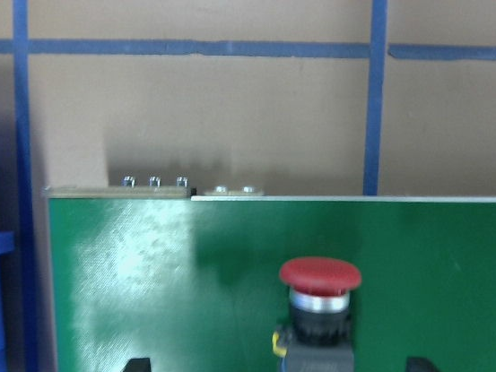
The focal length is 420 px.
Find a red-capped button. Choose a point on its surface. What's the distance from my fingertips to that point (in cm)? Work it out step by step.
Where the fingertips would meet: at (282, 365), depth ≈ 16.0 cm
Red-capped button: at (324, 277), depth ≈ 21.3 cm
Ahead = object depth − fingertip depth = 21.3 − 16.0 = 5.3 cm
Right of the fingertips ≈ 2.6 cm
Down from the fingertips ≈ -2.6 cm
Total distance = √(ahead² + right² + down²) = √(5.3² + 2.6² + (-2.6)²) = 6.5 cm
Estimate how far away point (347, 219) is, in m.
0.22
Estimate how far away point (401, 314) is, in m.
0.23
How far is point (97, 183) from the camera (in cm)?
29.0
